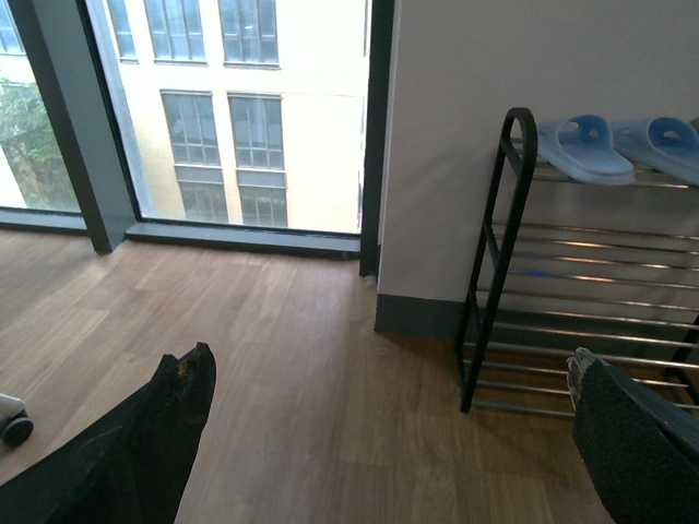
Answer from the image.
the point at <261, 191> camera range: 142.3 cm.
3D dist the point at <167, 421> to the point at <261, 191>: 139.5 cm.
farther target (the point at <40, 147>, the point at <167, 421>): The point at <40, 147>.
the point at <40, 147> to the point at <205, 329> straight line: 93.7 cm.
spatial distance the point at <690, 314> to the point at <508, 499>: 52.7 cm.
